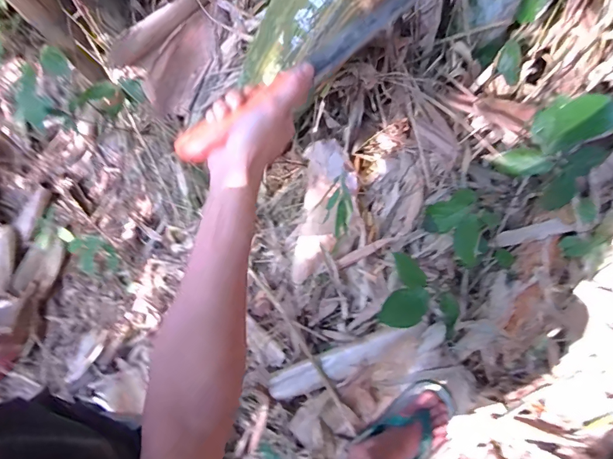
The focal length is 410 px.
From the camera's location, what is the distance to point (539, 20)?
675 mm

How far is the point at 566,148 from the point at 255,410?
923mm

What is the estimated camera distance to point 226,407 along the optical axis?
1.176 feet

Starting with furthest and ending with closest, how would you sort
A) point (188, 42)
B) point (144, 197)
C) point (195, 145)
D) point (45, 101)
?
point (45, 101)
point (144, 197)
point (188, 42)
point (195, 145)

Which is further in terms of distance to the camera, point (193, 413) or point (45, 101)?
point (45, 101)

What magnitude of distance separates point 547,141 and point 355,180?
386 millimetres

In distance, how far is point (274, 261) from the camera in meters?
1.07

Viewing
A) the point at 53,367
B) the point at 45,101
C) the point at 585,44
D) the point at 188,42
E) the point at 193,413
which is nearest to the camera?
the point at 193,413

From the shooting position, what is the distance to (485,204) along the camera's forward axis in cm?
76.2

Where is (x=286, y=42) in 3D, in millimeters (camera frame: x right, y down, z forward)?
(-28, -265, 574)

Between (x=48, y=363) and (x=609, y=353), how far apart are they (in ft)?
6.84

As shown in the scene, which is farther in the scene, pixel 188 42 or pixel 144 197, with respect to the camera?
pixel 144 197

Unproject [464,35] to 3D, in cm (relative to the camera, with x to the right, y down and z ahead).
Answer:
(28.6, -35.2, 73.8)

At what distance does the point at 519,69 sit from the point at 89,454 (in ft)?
2.71

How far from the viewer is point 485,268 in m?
0.78

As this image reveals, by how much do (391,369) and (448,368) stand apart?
0.12 meters

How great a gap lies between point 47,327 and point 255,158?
199.0 centimetres

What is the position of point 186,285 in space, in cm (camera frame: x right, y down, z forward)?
(-11.6, 5.4, 39.3)

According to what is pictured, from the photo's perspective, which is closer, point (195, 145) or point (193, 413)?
point (193, 413)

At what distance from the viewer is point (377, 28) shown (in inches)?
17.36

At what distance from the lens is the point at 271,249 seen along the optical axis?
1.09 m

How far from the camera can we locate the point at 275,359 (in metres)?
0.95

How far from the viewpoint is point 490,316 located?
75.0 cm
